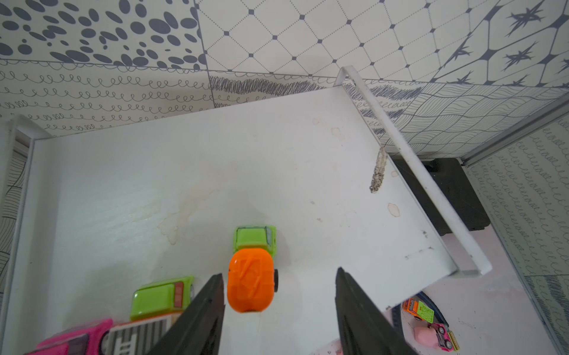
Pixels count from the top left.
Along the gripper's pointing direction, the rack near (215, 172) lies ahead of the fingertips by 8.6 cm.
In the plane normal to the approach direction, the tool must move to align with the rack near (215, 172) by 5.4 cm to the left and 1.3 cm up.
